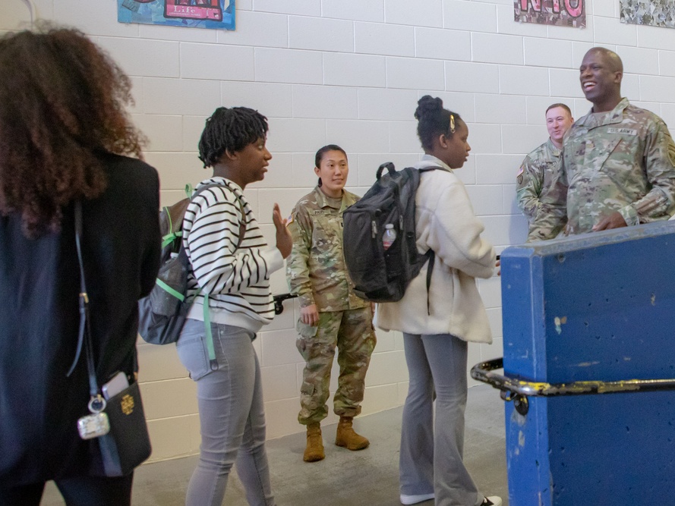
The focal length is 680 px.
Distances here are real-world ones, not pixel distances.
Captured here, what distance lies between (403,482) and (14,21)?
106 inches

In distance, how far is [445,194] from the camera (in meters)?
2.38

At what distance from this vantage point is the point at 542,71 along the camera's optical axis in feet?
14.5

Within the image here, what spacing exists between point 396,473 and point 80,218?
2.34 metres

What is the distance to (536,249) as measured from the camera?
131cm

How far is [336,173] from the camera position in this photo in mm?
3463

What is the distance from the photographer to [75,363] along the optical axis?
114 cm

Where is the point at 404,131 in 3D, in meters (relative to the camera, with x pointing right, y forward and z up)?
(0.39, 4.01, 0.72)

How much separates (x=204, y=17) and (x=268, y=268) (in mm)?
2008

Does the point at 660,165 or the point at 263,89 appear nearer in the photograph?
the point at 660,165

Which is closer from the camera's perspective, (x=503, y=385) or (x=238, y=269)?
(x=503, y=385)

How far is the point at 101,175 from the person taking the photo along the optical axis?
1.18 m

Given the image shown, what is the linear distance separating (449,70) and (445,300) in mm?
2144

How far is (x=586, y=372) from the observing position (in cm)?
135

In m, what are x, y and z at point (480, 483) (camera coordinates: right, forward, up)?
(0.60, 2.88, -0.98)

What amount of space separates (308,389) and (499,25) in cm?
256

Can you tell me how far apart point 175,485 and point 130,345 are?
2.10 metres

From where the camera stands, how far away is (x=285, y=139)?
3717 millimetres

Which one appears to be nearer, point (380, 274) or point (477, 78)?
point (380, 274)

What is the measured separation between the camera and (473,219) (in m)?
2.38

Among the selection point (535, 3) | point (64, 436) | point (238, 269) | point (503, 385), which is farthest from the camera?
point (535, 3)

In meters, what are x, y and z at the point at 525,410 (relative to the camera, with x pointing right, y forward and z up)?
(0.38, 1.37, -0.32)

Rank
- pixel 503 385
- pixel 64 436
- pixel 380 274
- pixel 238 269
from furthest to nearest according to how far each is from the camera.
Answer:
pixel 380 274 > pixel 238 269 > pixel 503 385 > pixel 64 436
